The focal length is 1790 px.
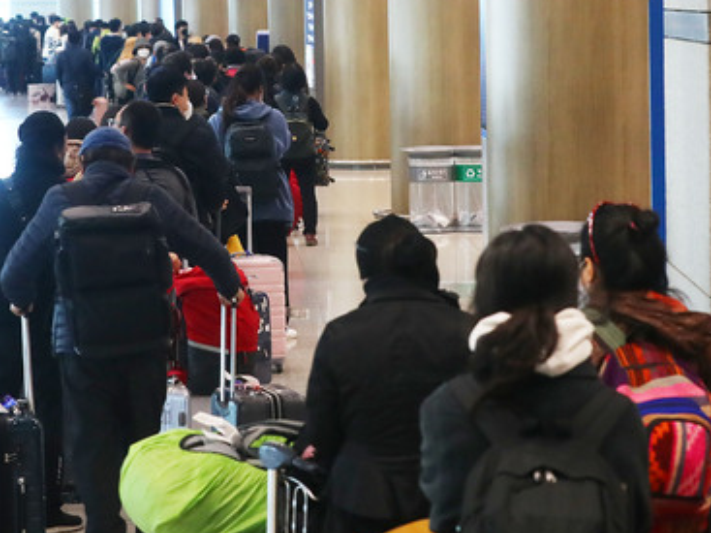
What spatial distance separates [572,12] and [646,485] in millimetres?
7457

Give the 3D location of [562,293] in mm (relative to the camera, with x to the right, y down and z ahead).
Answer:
(434, 57, 3736)

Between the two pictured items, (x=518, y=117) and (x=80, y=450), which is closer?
(x=80, y=450)

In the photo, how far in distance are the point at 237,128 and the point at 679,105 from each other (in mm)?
4785

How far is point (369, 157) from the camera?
23579 millimetres

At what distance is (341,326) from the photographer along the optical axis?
449cm

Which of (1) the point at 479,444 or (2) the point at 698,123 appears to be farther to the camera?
(2) the point at 698,123

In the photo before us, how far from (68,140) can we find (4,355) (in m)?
1.45

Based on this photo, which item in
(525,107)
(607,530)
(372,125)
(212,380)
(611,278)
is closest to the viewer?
(607,530)

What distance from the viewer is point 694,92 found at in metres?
6.50

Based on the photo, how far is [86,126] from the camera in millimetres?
8328

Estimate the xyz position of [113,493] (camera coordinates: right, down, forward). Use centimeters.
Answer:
(-86, 81, 638)

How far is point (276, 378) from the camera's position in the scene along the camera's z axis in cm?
1043

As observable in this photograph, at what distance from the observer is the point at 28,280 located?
6.55m

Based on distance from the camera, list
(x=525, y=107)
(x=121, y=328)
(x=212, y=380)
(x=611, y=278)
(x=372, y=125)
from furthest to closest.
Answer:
(x=372, y=125), (x=525, y=107), (x=212, y=380), (x=121, y=328), (x=611, y=278)

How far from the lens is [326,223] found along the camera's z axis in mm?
17970

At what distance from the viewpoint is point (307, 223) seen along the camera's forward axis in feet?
52.7

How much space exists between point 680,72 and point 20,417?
9.19 feet

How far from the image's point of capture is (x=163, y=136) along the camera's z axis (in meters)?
9.41

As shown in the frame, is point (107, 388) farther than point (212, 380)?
No

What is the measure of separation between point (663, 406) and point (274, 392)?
3072 millimetres

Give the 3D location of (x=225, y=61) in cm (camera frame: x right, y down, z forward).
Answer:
(-126, -199, 1740)

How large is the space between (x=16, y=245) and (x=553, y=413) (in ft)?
11.0
